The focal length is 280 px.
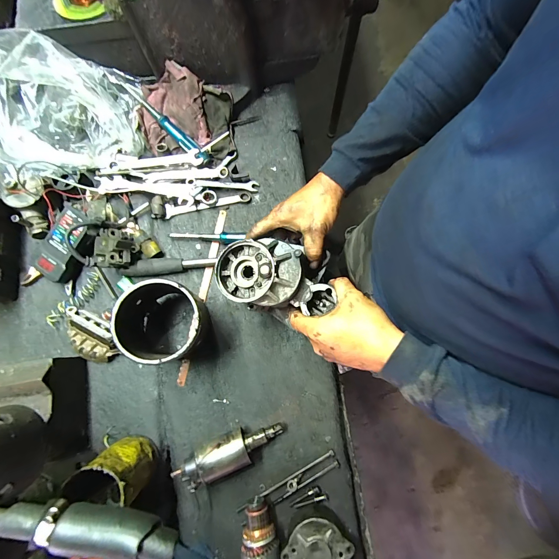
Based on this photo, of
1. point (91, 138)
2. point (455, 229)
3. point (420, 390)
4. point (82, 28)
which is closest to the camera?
point (455, 229)

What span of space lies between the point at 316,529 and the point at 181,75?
2.396ft

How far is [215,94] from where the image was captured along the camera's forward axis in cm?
50.5

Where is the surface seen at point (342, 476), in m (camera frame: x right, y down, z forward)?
(0.098, 0.304, 0.437)

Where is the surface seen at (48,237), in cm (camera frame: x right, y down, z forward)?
(-38.5, -6.9, 47.1)

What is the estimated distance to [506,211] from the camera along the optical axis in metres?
0.206

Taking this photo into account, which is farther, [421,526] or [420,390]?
[421,526]

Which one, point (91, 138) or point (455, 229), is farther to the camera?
point (91, 138)

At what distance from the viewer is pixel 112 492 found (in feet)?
1.265

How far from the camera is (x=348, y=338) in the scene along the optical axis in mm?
318

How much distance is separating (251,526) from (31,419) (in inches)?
11.94

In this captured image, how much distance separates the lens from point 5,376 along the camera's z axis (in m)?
0.378

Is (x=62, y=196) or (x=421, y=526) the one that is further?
(x=421, y=526)

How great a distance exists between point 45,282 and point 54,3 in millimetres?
434

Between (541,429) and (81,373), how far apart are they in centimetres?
57.5

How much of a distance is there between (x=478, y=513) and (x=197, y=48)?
66.13 inches

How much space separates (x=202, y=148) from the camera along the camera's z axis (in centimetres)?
50.7

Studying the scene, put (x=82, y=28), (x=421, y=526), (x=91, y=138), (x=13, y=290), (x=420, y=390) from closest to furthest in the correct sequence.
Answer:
(x=420, y=390)
(x=82, y=28)
(x=13, y=290)
(x=91, y=138)
(x=421, y=526)

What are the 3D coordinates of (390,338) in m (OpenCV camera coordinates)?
(0.119, 0.064, 0.305)

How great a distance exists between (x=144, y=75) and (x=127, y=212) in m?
0.255

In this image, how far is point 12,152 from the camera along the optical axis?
17.74 inches

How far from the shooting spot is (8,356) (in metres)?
0.458

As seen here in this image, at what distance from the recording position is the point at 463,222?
22.9 cm
